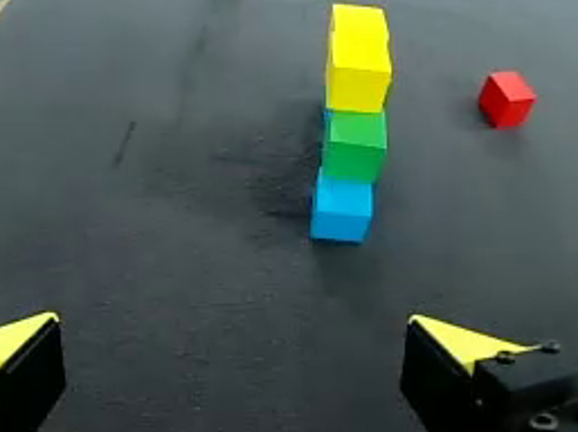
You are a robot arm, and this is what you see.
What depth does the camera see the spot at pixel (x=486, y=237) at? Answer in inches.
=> 11
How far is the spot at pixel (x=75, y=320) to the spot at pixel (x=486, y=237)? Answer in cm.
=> 25
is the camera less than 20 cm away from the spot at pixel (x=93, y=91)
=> no
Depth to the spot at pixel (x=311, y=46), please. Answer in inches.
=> 15
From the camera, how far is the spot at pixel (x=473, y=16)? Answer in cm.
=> 43
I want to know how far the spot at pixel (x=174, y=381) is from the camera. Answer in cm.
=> 22
